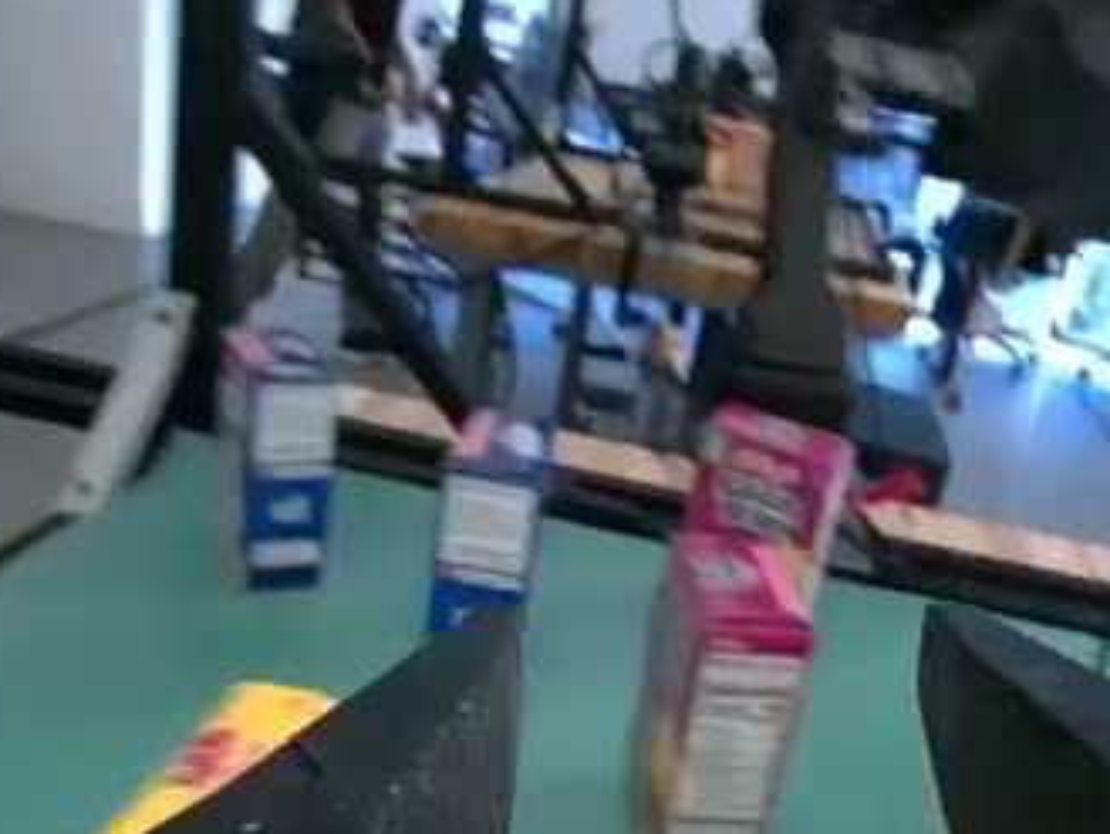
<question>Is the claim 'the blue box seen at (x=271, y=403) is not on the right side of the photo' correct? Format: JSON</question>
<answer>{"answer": "yes"}</answer>
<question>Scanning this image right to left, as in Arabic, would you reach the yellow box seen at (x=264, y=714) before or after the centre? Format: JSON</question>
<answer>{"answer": "after"}</answer>
